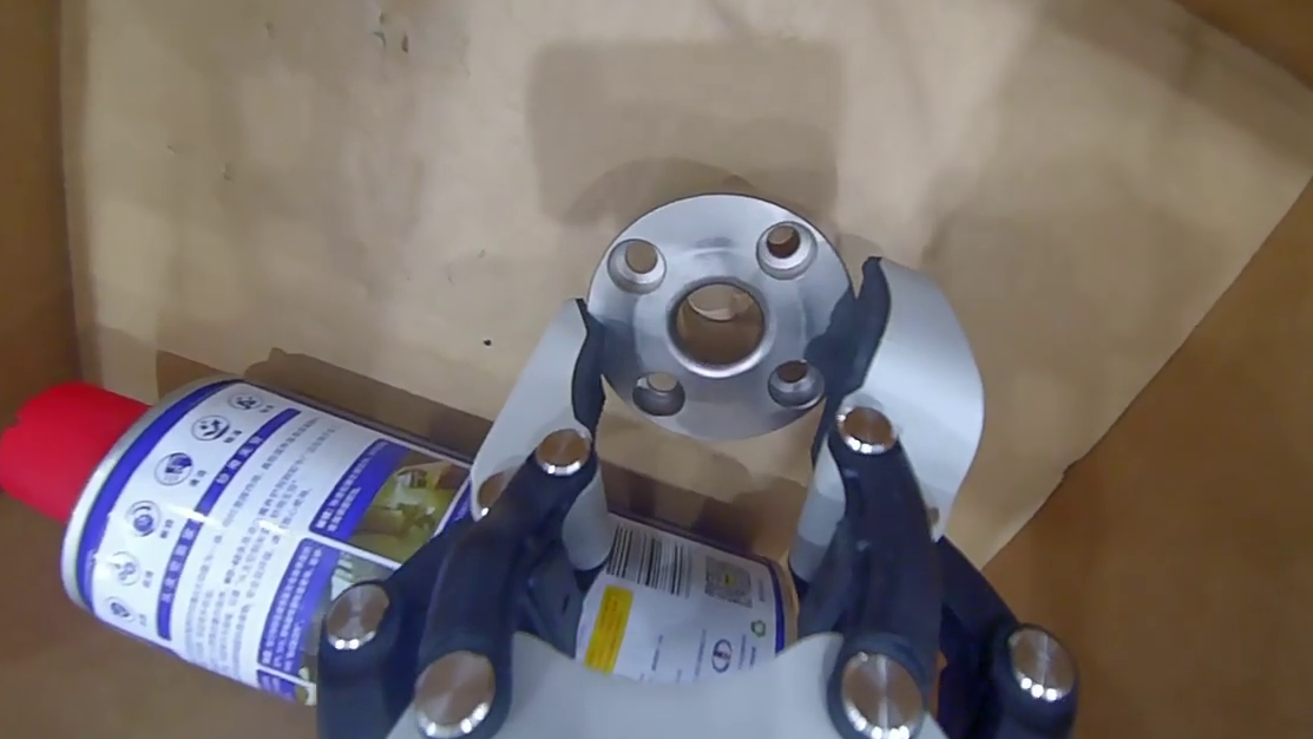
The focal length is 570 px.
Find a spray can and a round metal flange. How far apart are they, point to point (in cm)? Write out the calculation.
Spray can: at (217, 512), depth: about 11.2 cm
Round metal flange: at (683, 262), depth: about 11.1 cm
Offset in the image plane: about 10.8 cm
Depth offset = 11.2 - 11.1 = 0.1 cm
Distance = sqrt(offset in the image plane^2 + depth offset^2) = sqrt(10.8^2 + 0.1^2) = 10.8 cm
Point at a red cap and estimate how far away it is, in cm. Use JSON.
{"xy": [70, 426], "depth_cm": 12.5}
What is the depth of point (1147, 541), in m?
0.12
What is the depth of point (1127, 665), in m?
0.12
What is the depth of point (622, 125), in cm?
12.7
